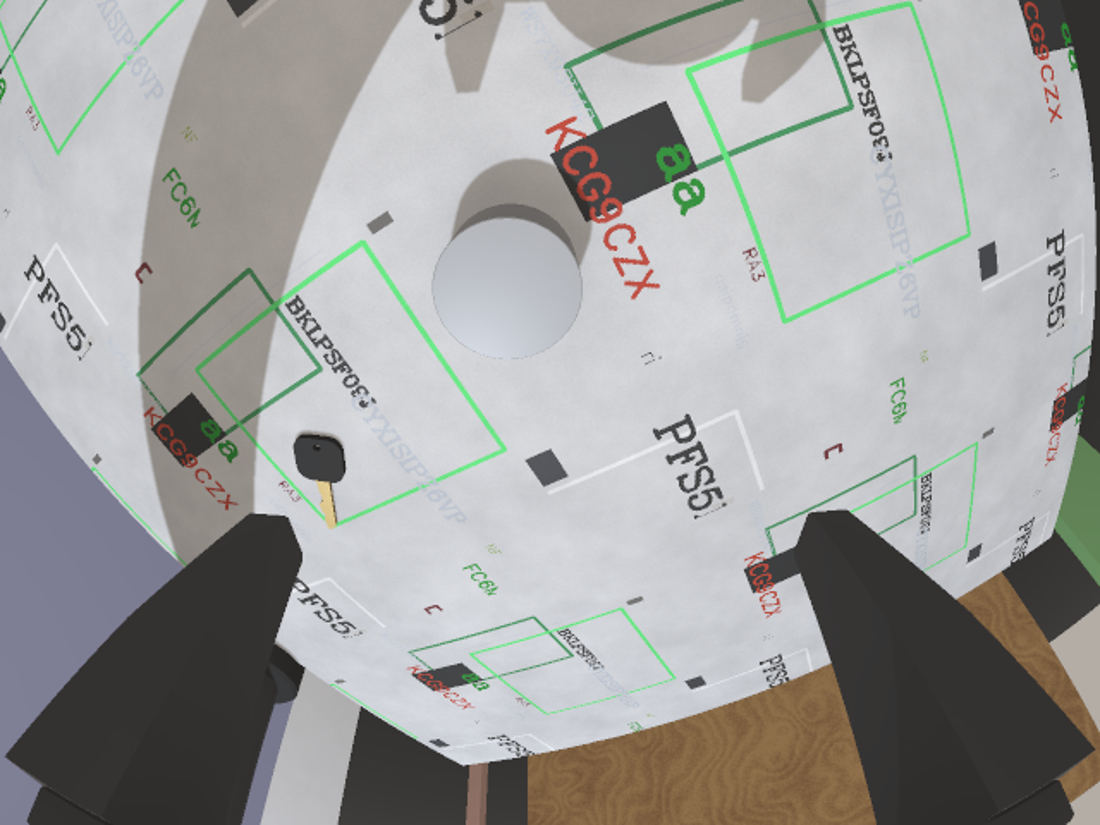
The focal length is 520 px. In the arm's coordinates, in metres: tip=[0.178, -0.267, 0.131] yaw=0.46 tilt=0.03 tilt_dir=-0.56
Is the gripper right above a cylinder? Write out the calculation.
Cylinder: pixel (507, 282)
Going straight down, the gripper lands at: (542, 310)
Error right in the picture ≈ -0.012 m
Error up in the picture ≈ 0.010 m
Picture right, in the arm's axes = (cos(yaw), sin(yaw)) = (cos(0.46), sin(0.46)) = (0.896, 0.444)
Picture up, in the arm's axes = (-sin(yaw), cos(yaw)) = (-0.444, 0.896)
Move = error right × picture right + error up × picture up = -0.012 × (0.896, 0.444) + 0.010 × (-0.444, 0.896) = (-0.015, 0.004) m
New position = tip + move = (0.178, -0.267) + (-0.015, 0.004) = (0.163, -0.263) m
Distance to move = √((-0.015)² + 0.004²) = 0.016 m
Lined up (within 0.02 m)? 0.016 < 0.02, so yes
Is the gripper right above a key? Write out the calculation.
Key: pixel (322, 468)
Going straight down, the gripper lands at: (542, 310)
Error right in the picture ≈ -0.108 m
Error up in the picture ≈ -0.086 m
Picture right, in the arm's axes = (cos(yaw), sin(yaw)) = (cos(0.46), sin(0.46)) = (0.896, 0.444)
Picture up, in the arm's axes = (-sin(yaw), cos(yaw)) = (-0.444, 0.896)
Move = error right × picture right + error up × picture up = -0.108 × (0.896, 0.444) + (-0.086) × (-0.444, 0.896) = (-0.059, -0.125) m
New position = tip + move = (0.178, -0.267) + (-0.059, -0.125) = (0.119, -0.392) m
Distance to move = √((-0.059)² + (-0.125)²) = 0.138 m
Lined up (within 0.02 m)? 0.138 ≥ 0.02, so no
